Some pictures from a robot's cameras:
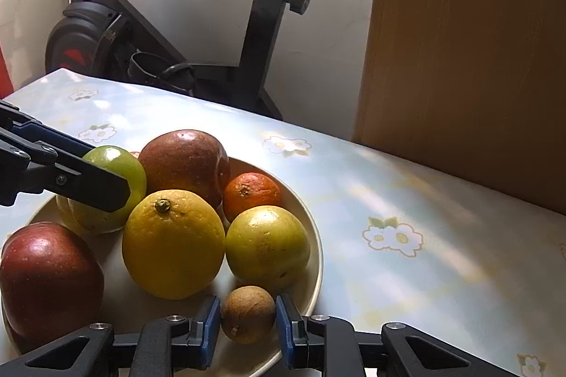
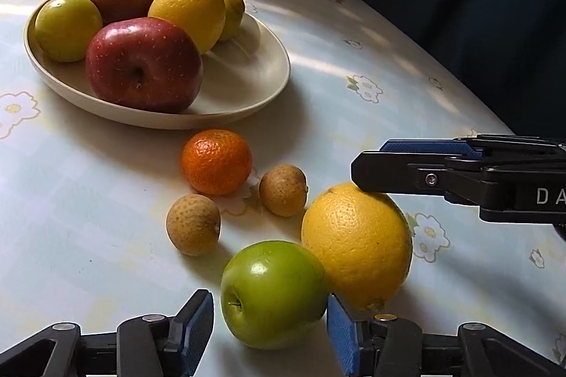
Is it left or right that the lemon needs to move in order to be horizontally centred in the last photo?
Right.
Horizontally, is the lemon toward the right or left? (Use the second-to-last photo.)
Left.
